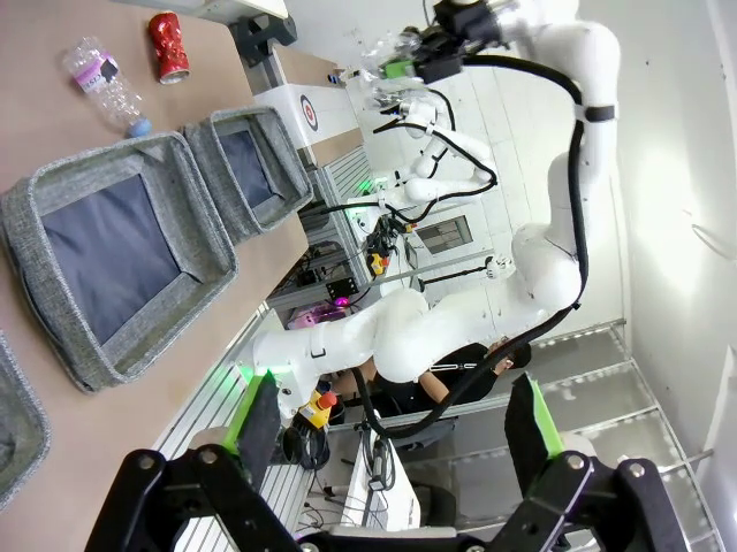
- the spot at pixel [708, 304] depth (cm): 212.8
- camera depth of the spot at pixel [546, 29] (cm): 49.2
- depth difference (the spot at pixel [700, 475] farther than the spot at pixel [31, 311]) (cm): 182.0
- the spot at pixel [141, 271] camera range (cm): 48.0
